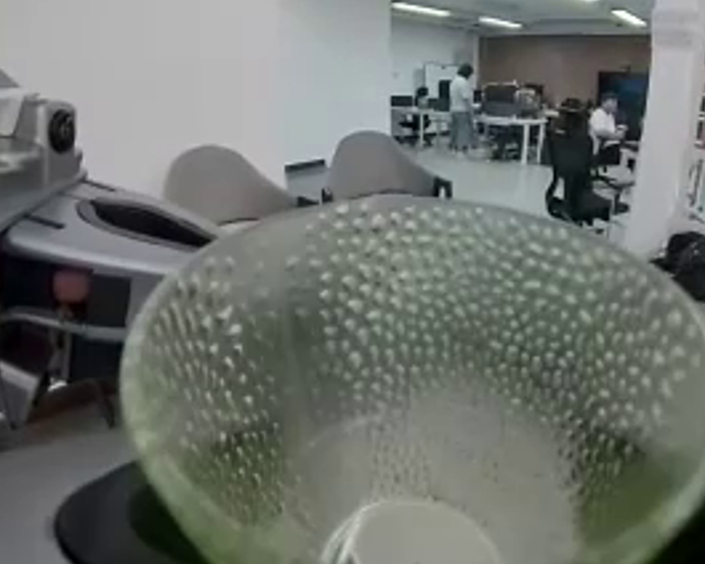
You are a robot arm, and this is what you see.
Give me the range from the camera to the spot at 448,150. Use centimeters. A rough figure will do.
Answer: 592
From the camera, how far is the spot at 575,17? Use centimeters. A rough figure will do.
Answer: 459
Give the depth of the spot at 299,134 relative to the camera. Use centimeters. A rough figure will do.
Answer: 453
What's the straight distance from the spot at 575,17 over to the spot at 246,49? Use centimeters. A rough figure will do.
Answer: 584
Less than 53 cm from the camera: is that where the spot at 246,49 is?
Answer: Nope
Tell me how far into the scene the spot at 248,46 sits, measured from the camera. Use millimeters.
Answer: 1270
